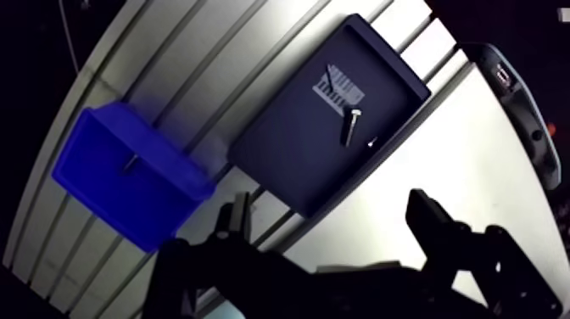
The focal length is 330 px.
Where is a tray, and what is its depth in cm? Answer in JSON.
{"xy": [280, 144], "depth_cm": 37.4}
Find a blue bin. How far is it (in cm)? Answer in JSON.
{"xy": [127, 182], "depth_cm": 39.2}
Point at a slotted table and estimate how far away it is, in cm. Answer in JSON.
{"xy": [170, 75], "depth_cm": 34.9}
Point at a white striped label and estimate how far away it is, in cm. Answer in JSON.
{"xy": [338, 87], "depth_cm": 34.9}
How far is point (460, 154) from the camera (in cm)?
37.3
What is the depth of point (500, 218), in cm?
40.8
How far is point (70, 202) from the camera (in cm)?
41.1
